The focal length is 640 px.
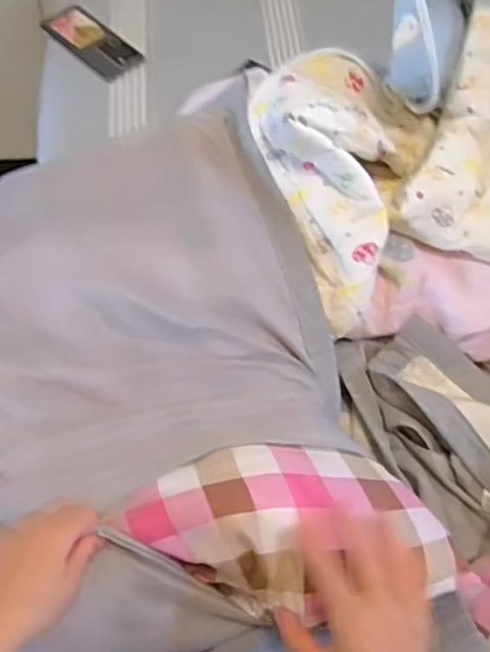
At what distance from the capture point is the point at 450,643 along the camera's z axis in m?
0.513

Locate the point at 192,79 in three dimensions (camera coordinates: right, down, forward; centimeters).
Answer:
(-7.9, -36.3, 95.5)

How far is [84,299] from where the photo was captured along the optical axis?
63.7 cm

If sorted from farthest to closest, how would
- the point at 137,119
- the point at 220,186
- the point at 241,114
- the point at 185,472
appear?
the point at 137,119, the point at 241,114, the point at 220,186, the point at 185,472

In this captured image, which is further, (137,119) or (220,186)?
(137,119)

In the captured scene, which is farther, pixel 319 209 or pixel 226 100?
pixel 226 100

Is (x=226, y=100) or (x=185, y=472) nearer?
(x=185, y=472)

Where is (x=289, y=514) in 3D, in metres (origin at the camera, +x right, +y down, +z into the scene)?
(0.033, 0.141, 0.472)

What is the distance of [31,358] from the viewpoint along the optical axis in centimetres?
62.4

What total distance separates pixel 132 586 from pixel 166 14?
0.880 meters

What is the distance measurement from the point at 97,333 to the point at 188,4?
0.658 m

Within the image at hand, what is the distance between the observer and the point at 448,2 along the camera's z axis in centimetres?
66.5

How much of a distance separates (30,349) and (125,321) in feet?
0.321

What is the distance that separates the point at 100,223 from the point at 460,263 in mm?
369

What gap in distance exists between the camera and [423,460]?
642 millimetres

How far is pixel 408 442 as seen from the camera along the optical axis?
2.131 ft

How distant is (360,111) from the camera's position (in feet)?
2.281

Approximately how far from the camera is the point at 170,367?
2.069ft

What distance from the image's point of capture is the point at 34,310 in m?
0.633

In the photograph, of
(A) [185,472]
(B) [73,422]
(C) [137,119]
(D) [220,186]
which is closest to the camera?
(A) [185,472]

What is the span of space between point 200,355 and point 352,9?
832 millimetres

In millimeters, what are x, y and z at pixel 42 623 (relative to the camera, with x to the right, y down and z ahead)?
(-136, 200, 414)

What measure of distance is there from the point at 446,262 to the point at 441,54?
20.5 centimetres
